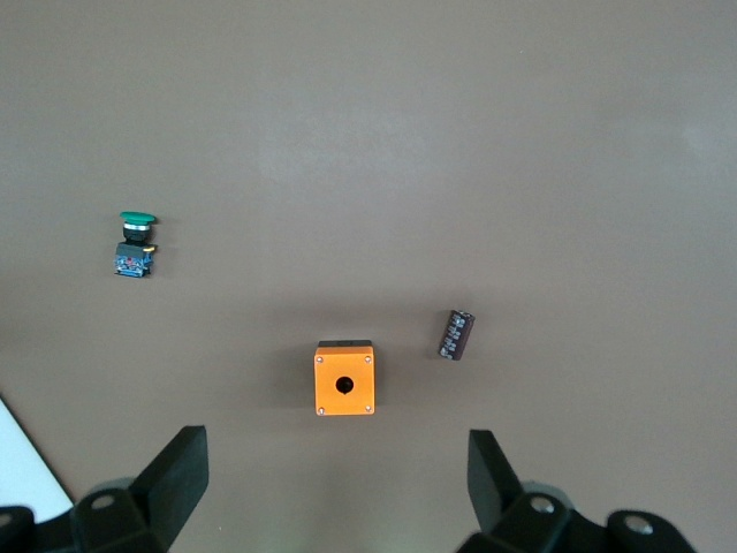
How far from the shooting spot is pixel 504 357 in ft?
2.012

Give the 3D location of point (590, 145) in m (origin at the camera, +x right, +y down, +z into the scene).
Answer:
(0.284, -0.172, 0.574)

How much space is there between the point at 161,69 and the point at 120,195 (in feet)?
0.540

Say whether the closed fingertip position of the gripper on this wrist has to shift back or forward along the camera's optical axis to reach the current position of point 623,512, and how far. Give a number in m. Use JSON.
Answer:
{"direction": "back", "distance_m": 0.062}

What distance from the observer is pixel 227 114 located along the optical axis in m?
0.554

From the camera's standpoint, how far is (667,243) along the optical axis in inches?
23.50

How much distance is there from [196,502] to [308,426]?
49.8 centimetres

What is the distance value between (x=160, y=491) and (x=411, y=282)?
49.2cm

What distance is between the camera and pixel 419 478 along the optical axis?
636mm

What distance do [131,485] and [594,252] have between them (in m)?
0.609

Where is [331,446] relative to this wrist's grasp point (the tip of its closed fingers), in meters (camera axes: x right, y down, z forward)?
(-0.046, 0.176, 0.460)

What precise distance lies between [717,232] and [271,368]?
0.632 m

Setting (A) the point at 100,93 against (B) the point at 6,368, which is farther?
(B) the point at 6,368

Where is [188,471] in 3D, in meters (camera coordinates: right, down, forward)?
(-0.056, 0.059, 0.136)

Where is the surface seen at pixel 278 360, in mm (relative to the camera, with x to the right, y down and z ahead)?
(-126, 111, 603)

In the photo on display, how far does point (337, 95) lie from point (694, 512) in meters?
0.786

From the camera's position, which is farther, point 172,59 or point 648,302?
point 648,302

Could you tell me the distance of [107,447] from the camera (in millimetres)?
613

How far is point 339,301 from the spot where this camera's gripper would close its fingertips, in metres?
0.432

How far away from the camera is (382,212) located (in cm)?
57.8

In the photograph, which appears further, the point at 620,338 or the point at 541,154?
the point at 620,338

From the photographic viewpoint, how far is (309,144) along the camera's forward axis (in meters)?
0.563

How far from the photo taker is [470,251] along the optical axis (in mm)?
590

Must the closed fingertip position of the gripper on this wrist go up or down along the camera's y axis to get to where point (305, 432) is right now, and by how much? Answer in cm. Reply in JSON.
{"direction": "down", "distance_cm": 15.5}

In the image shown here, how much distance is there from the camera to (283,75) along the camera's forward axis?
21.63 inches
